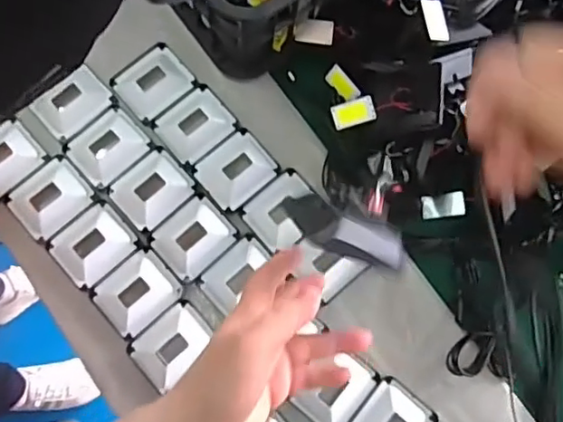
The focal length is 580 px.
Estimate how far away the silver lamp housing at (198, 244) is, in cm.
60.5
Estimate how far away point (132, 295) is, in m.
0.59
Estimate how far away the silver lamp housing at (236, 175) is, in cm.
63.3
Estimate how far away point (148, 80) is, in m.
0.64
